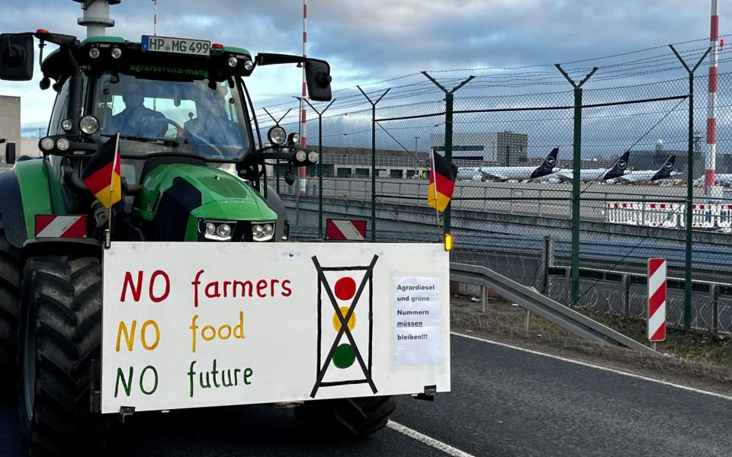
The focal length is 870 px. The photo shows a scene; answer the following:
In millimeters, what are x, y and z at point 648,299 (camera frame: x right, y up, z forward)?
(3196, -806, 9891)

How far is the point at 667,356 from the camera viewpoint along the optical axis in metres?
9.44

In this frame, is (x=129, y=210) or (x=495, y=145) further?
(x=495, y=145)

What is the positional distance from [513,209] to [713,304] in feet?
51.6

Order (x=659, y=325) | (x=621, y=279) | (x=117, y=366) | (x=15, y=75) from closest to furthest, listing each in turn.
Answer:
(x=117, y=366), (x=15, y=75), (x=659, y=325), (x=621, y=279)

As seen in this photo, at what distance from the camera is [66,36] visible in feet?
21.5

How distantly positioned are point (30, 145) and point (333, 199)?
23130mm

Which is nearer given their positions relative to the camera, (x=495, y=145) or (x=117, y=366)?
(x=117, y=366)

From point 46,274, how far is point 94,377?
742 mm

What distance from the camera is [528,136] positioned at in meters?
13.6

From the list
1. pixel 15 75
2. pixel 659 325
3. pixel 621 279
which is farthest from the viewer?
pixel 621 279

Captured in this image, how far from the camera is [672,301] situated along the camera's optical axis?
1180 cm

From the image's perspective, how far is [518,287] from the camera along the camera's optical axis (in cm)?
1092

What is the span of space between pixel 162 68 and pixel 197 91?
0.32 metres

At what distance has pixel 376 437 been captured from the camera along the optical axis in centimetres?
600

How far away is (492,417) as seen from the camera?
6645mm

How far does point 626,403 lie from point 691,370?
1.83 m

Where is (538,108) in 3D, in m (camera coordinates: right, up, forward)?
(2.63, 1.83, 13.32)

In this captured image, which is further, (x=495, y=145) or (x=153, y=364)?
(x=495, y=145)

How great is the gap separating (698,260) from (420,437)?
1084cm

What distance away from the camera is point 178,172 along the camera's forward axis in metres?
6.08

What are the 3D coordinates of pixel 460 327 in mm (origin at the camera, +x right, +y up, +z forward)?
(1238, -1308, 11492)

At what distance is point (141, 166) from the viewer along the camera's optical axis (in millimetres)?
6492
